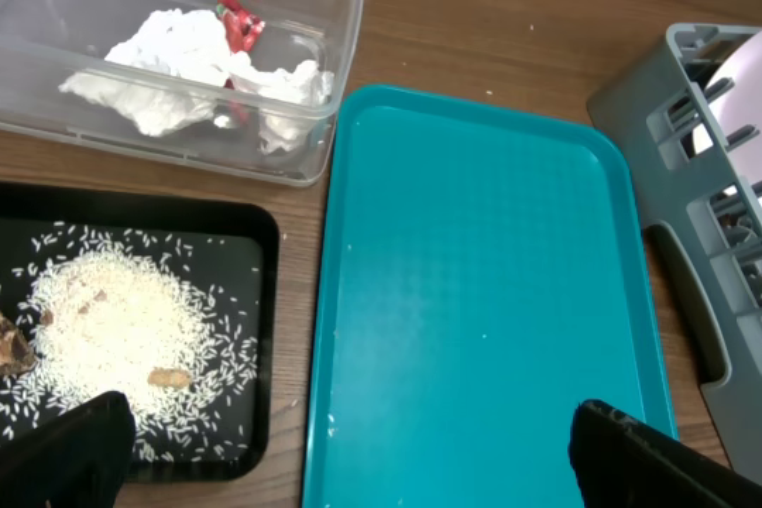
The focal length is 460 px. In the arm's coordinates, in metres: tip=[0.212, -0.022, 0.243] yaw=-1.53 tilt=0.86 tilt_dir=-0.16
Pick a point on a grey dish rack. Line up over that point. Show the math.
Grey dish rack: at (730, 247)
Going straight down, the gripper lands at: (272, 432)
Offset right in the image ~ 0.368 m
Offset up in the image ~ 0.148 m
Image right, in the arm's axes = (cos(yaw), sin(yaw)) = (cos(-1.53), sin(-1.53)) = (0.041, -0.999)
Image up, in the arm's axes = (-sin(yaw), cos(yaw)) = (0.999, 0.041)
Move = offset right * image right + offset up * image up = 0.368 * (0.041, -0.999) + 0.148 * (0.999, 0.041) = (0.163, -0.362) m
New position = tip + move = (0.212, -0.022) + (0.163, -0.362) = (0.375, -0.384) m
Distance to move = sqrt(0.163**2 + (-0.362)**2) = 0.397 m
Lined up to begin with (within 0.02 m)? 0.397 >= 0.02, so no
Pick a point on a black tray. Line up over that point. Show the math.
Black tray: at (11, 210)
Going straight down, the gripper lands at: (272, 432)
Offset right in the image ~ -0.197 m
Offset up in the image ~ 0.146 m
Image right, in the arm's axes = (cos(yaw), sin(yaw)) = (cos(-1.53), sin(-1.53)) = (0.041, -0.999)
Image up, in the arm's axes = (-sin(yaw), cos(yaw)) = (0.999, 0.041)
Move = offset right * image right + offset up * image up = -0.197 * (0.041, -0.999) + 0.146 * (0.999, 0.041) = (0.138, 0.203) m
New position = tip + move = (0.212, -0.022) + (0.138, 0.203) = (0.350, 0.181) m
Distance to move = sqrt(0.138**2 + 0.203**2) = 0.245 m
Lined up to begin with (within 0.02 m)? 0.245 >= 0.02, so no
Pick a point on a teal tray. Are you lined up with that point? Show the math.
Teal tray: at (486, 326)
Going straight down, the gripper lands at: (272, 432)
Offset right in the image ~ 0.170 m
Offset up in the image ~ 0.085 m
Image right, in the arm's axes = (cos(yaw), sin(yaw)) = (cos(-1.53), sin(-1.53)) = (0.041, -0.999)
Image up, in the arm's axes = (-sin(yaw), cos(yaw)) = (0.999, 0.041)
Move = offset right * image right + offset up * image up = 0.170 * (0.041, -0.999) + 0.085 * (0.999, 0.041) = (0.092, -0.166) m
New position = tip + move = (0.212, -0.022) + (0.092, -0.166) = (0.304, -0.188) m
Distance to move = sqrt(0.092**2 + (-0.166)**2) = 0.190 m
Lined up (within 0.02 m)? 0.190 >= 0.02, so no
